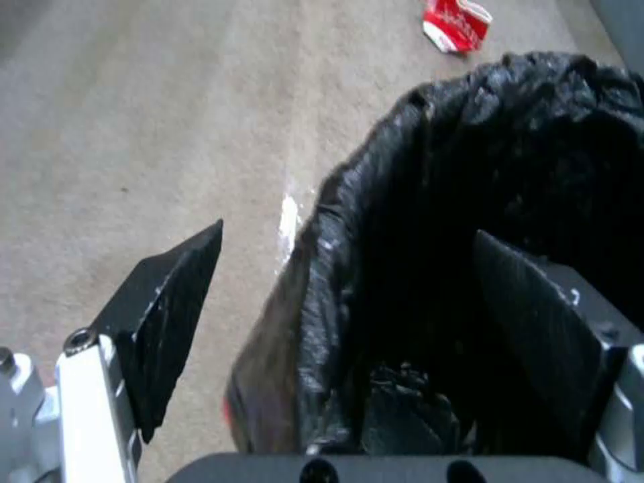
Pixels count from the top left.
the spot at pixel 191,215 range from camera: 17.3 in
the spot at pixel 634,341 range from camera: 2.8 in
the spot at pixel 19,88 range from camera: 18.9 in
